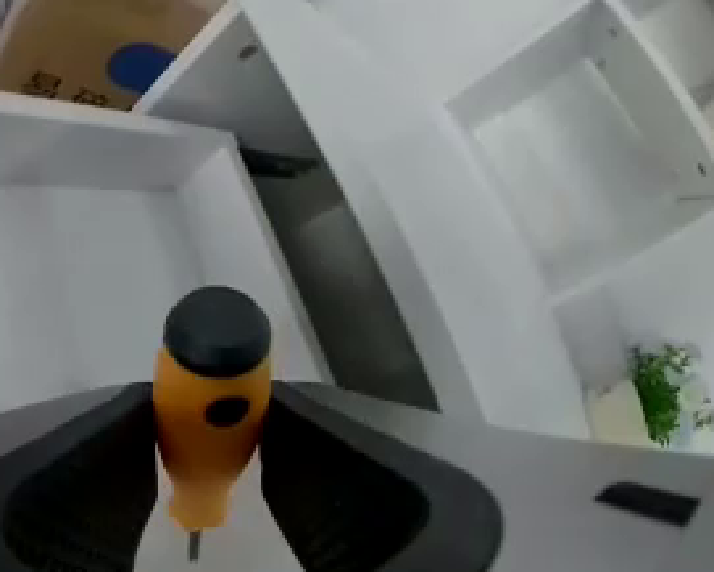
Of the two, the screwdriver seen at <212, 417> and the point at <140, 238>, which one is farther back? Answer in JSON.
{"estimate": "point at <140, 238>"}

